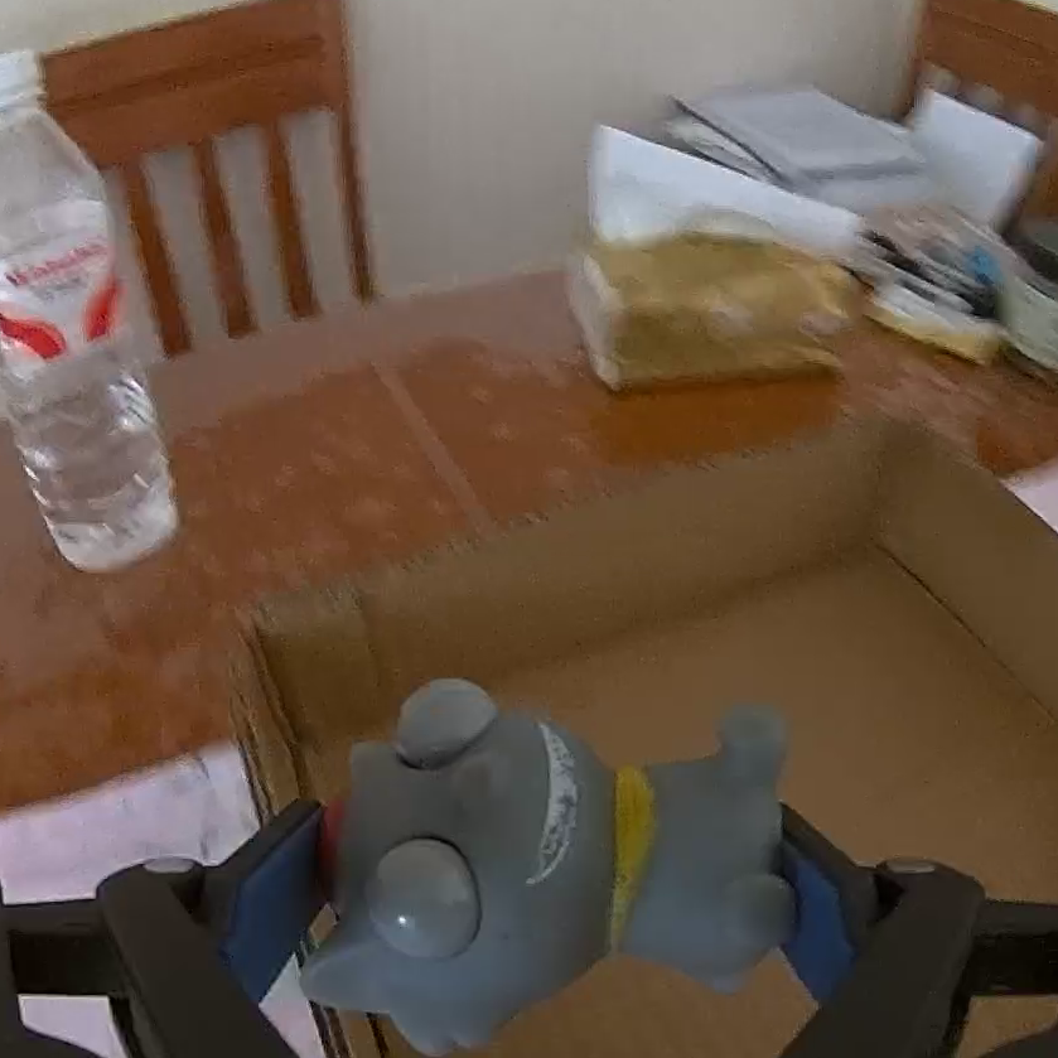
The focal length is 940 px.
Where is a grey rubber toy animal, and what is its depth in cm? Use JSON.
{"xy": [491, 855], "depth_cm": 11.7}
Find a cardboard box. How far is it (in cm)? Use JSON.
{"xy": [989, 714], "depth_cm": 29.4}
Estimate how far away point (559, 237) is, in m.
1.285
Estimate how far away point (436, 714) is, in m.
0.130
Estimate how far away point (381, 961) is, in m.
0.118
